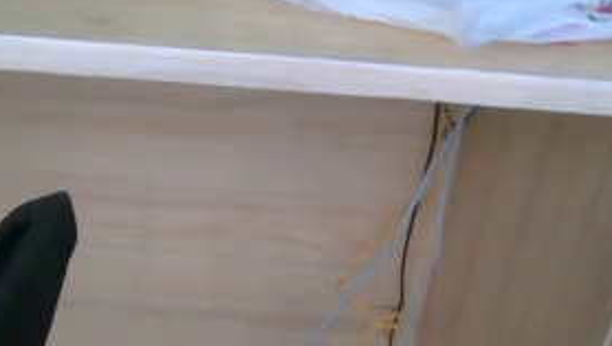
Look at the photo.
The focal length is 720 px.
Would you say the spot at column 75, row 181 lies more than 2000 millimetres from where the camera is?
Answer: no
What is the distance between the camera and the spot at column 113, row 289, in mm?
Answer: About 1073 millimetres.
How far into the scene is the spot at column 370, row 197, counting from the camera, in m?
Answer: About 0.963 metres from the camera.
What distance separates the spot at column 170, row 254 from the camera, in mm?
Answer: About 1033 millimetres.
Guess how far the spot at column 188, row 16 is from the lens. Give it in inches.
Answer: About 16.3 inches from the camera.
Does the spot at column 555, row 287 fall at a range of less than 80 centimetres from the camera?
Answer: yes
